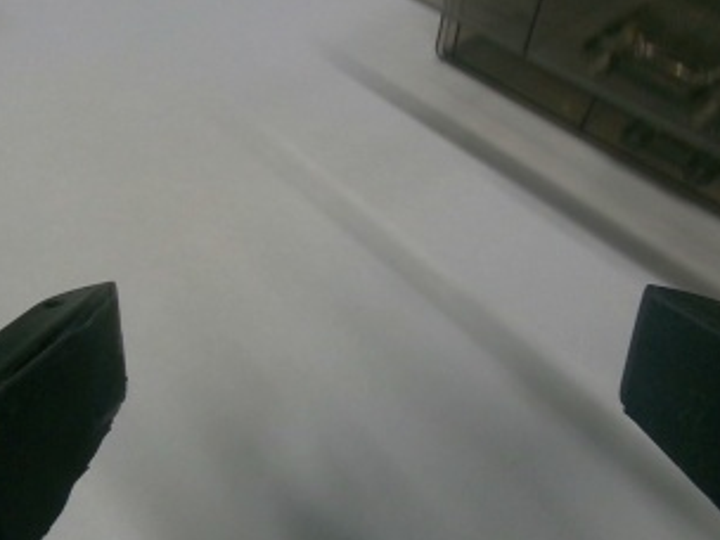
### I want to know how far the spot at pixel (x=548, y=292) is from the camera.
7.3 in.

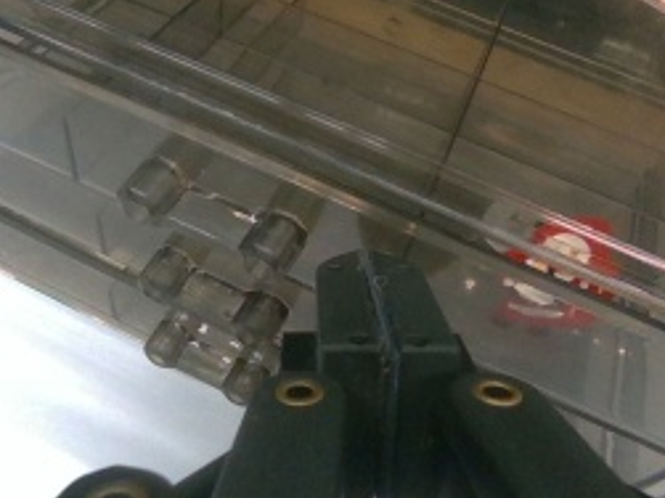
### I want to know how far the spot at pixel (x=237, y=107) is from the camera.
4.1 in.

